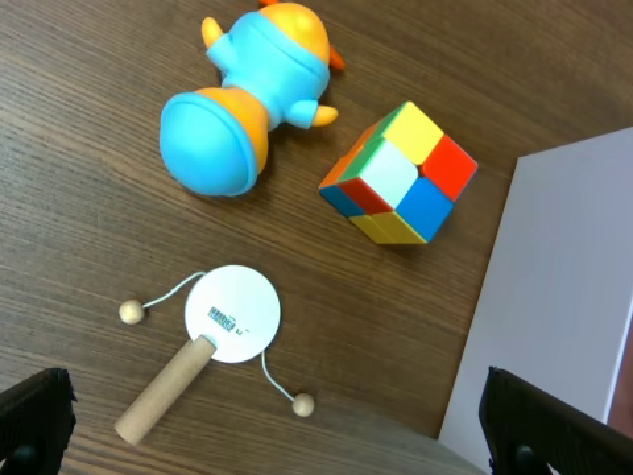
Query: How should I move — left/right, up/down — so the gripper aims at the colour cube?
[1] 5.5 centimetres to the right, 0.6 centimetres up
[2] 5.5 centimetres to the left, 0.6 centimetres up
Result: [1] 5.5 centimetres to the right, 0.6 centimetres up
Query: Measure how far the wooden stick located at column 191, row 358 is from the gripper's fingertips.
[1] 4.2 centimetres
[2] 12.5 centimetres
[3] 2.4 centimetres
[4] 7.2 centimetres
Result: [2] 12.5 centimetres
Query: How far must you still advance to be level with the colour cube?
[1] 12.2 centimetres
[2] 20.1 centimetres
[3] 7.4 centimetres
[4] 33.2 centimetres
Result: [1] 12.2 centimetres
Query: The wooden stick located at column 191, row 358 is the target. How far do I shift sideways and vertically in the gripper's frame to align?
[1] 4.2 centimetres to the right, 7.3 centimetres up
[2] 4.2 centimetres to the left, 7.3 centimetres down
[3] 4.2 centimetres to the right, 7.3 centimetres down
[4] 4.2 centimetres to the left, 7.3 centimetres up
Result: [2] 4.2 centimetres to the left, 7.3 centimetres down
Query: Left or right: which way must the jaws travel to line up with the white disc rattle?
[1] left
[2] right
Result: [1] left
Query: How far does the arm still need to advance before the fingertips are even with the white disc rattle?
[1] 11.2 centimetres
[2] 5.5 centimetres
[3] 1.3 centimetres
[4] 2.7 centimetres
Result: [1] 11.2 centimetres
